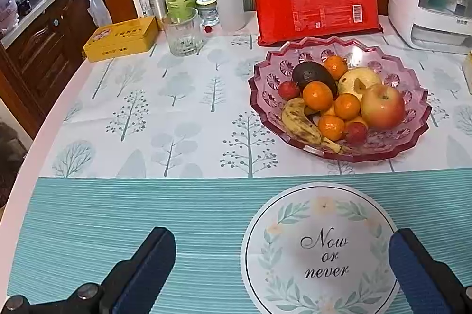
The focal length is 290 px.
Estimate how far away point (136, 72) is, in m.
0.568
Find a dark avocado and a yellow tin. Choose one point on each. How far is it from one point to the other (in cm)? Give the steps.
Dark avocado: at (311, 73), depth ≈ 44.9 cm
Yellow tin: at (122, 38), depth ≈ 58.2 cm
Difference across the image ≈ 44.9 cm
Depth difference = 58.2 - 44.9 = 13.3 cm
Total distance = √(difference across the image² + depth difference²) = √(44.9² + 13.3²) = 46.8 cm
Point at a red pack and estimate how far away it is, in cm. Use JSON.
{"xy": [316, 4], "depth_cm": 54.8}
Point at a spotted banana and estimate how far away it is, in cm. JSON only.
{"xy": [302, 125], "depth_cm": 36.9}
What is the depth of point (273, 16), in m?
0.546
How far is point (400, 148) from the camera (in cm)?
35.1
